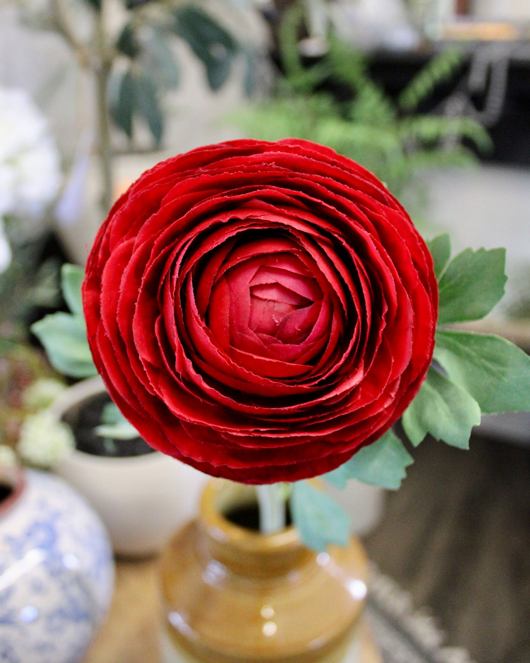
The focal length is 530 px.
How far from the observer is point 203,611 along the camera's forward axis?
1.11 ft

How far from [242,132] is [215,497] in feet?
3.34

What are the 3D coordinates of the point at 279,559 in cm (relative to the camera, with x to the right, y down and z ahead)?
(1, 15, 34)

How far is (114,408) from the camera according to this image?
1.08 ft

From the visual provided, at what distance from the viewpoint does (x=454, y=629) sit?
94cm

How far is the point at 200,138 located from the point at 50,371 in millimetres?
1018

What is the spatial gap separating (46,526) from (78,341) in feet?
0.46

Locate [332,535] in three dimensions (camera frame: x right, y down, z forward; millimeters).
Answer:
(42, 126, 325)

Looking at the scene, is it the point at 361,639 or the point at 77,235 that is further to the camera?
the point at 77,235

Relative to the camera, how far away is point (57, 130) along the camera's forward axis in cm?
99

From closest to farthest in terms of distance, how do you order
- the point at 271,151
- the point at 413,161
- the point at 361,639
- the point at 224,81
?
the point at 271,151, the point at 361,639, the point at 224,81, the point at 413,161

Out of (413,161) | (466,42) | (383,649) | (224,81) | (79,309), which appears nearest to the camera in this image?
(79,309)

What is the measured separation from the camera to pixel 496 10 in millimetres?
1956

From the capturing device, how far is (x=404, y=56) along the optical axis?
1.65m

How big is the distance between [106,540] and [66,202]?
2.02 ft

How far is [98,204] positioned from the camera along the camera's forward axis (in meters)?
0.65

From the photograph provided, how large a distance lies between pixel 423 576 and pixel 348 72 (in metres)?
1.09

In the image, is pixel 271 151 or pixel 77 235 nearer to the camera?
pixel 271 151

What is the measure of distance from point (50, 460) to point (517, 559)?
0.99 meters

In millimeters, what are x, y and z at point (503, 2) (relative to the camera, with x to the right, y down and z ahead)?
(871, -1201, 1937)

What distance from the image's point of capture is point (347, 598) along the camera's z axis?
1.18 ft

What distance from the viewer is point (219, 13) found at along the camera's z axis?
1.24 meters

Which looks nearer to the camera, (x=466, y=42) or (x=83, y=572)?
(x=83, y=572)
